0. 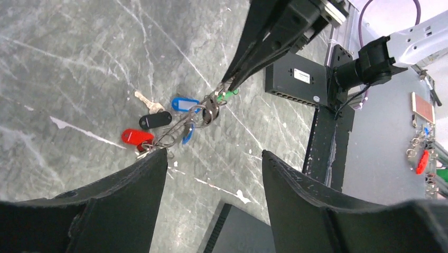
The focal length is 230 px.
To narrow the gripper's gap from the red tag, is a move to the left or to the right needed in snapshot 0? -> Left.
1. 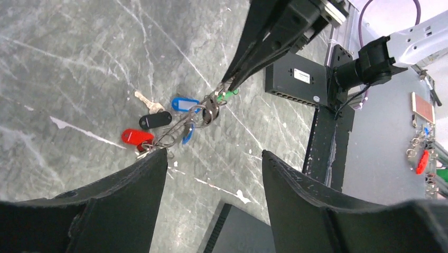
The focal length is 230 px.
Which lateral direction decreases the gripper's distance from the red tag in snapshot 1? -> Left.
